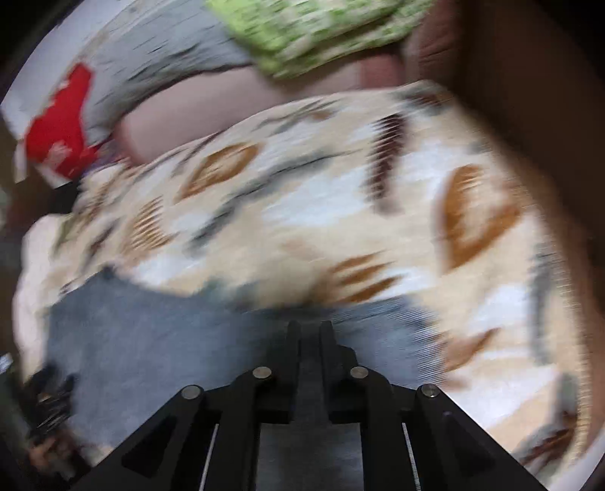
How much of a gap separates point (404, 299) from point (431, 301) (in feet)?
0.073

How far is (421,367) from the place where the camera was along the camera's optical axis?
13.1cm

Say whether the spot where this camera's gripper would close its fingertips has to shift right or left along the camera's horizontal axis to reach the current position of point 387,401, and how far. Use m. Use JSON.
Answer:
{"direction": "right", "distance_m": 0.025}

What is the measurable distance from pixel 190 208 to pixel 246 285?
0.536 feet

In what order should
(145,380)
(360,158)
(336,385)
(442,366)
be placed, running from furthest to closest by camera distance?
(360,158) > (145,380) > (442,366) > (336,385)

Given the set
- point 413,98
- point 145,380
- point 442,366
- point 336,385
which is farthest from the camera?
point 413,98

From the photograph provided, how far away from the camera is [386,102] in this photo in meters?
0.311

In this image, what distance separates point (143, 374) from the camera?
16.2 centimetres

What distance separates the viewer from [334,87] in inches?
15.24

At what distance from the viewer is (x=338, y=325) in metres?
0.158

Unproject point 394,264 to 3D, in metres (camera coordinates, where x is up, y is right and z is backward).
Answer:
(0.001, 0.070, -0.174)

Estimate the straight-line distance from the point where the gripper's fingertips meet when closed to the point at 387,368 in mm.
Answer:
60

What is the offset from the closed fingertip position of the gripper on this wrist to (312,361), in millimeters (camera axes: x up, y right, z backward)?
(-27, 3, -15)

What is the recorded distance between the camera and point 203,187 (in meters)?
0.296

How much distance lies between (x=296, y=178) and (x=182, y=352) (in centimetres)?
21.1

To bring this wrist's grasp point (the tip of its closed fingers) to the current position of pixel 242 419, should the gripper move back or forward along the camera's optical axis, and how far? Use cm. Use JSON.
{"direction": "back", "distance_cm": 7.3}

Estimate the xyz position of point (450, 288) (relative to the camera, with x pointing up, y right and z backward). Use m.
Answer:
(-0.018, 0.111, -0.153)

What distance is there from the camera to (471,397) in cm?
10.8

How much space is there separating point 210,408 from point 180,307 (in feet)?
0.499

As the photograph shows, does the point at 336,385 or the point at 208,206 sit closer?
the point at 336,385

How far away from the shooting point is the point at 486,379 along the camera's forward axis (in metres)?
0.110

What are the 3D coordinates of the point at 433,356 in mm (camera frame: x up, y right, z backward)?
(-62, 87, -132)

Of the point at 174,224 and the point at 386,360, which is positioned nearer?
the point at 386,360

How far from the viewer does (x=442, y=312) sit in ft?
0.482

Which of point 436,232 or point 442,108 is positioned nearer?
point 436,232

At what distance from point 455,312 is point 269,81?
1.713 ft

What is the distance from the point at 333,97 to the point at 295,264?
371 mm
